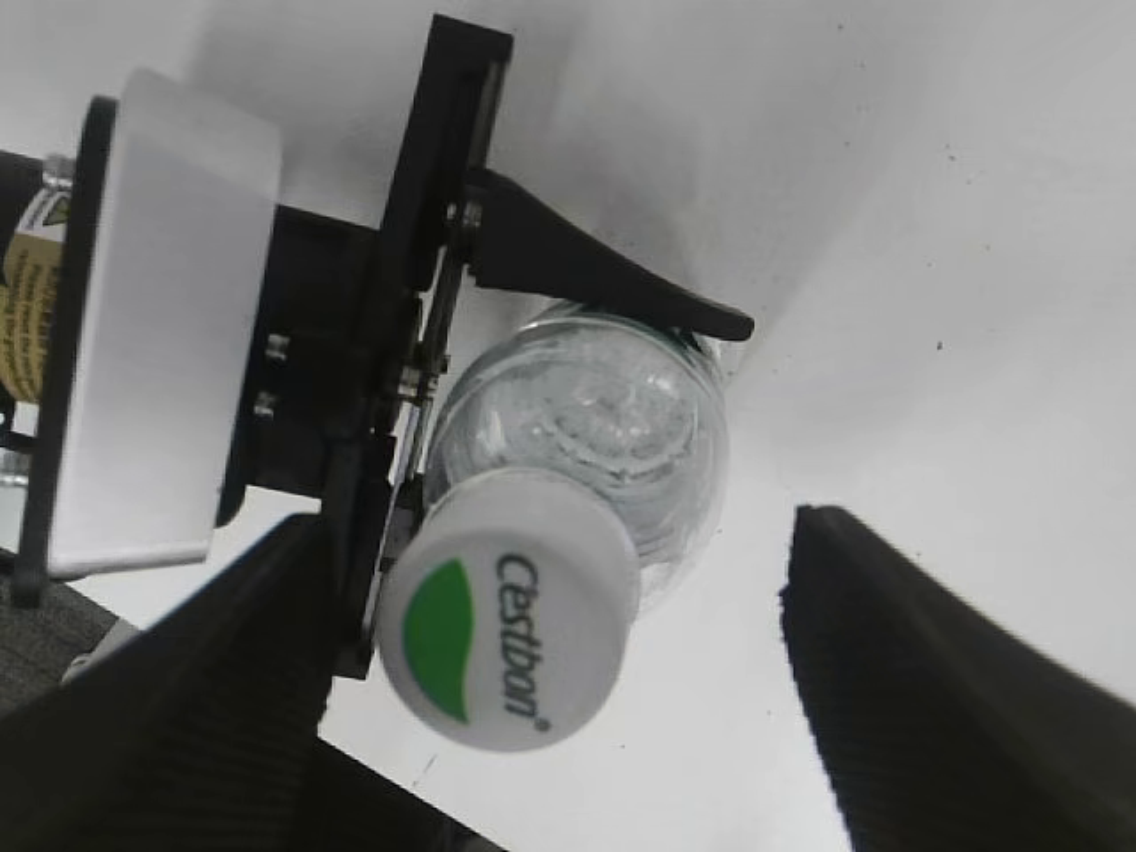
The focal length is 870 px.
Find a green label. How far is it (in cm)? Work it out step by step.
Position in the image: (439, 613)
Edge pixels: (438, 568), (438, 705)
Size in the image = 705 - 568 = 137 px
Real size ≈ 1.8 cm
Distance = focal length · real size / size in the image = 870 · 1.8 / 137 = 11.4 cm
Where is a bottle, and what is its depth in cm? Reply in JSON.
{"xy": [574, 483], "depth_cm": 12.0}
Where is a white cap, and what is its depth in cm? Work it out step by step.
Position in the image: (510, 602)
Edge pixels: (435, 728), (592, 493)
Size in the image = √((592 - 435)² + (728 - 493)²) = 283 px
Real size ≈ 3.5 cm
Distance = focal length · real size / size in the image = 870 · 3.5 / 283 = 10.8 cm
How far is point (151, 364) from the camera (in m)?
0.124
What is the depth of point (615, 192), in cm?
26.7
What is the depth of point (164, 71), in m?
0.276
